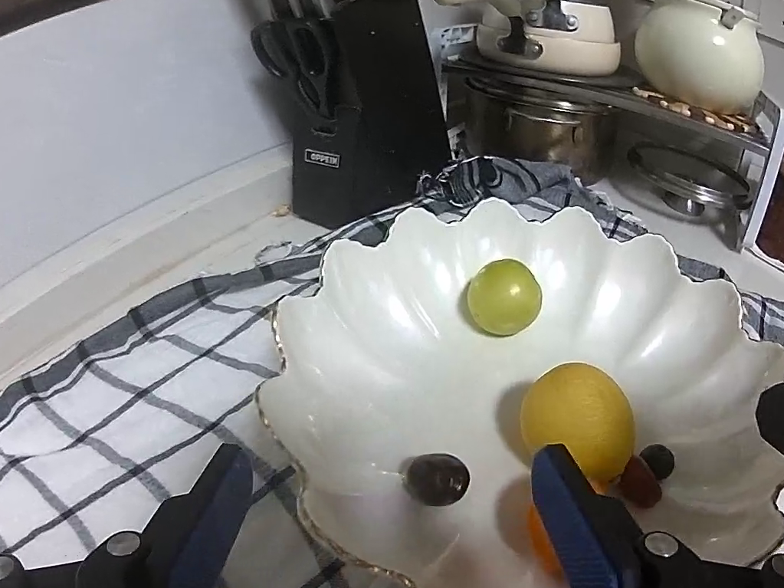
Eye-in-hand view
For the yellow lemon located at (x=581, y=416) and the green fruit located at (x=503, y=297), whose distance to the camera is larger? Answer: Farther: the green fruit
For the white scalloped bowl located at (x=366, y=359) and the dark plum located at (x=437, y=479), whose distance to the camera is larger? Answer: Farther: the white scalloped bowl
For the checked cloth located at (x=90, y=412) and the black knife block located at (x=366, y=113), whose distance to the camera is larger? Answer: Farther: the black knife block
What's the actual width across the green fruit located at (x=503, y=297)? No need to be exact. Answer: About 51 millimetres across.
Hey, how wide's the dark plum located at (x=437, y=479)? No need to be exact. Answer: 31 millimetres wide.
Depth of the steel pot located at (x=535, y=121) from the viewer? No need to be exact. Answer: The depth is 459 millimetres.
